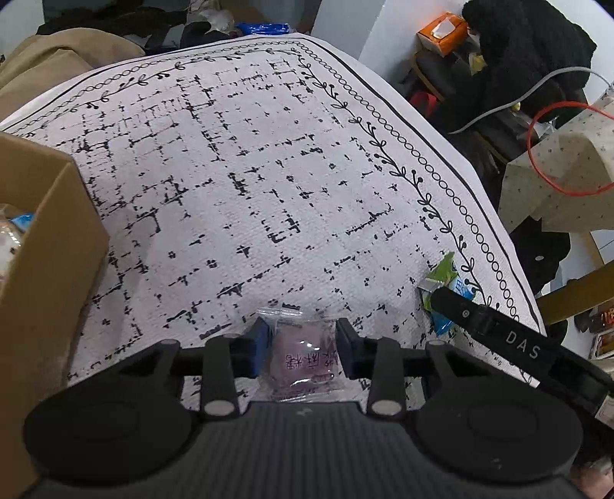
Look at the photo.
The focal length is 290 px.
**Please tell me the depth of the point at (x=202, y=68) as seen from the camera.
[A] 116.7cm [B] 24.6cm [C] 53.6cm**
[B] 24.6cm

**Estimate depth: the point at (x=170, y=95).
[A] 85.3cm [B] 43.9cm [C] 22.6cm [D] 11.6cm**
[C] 22.6cm

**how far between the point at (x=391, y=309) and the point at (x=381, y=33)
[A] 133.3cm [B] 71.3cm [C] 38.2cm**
[B] 71.3cm

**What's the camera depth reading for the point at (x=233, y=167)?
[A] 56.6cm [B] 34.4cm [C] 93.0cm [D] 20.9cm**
[D] 20.9cm

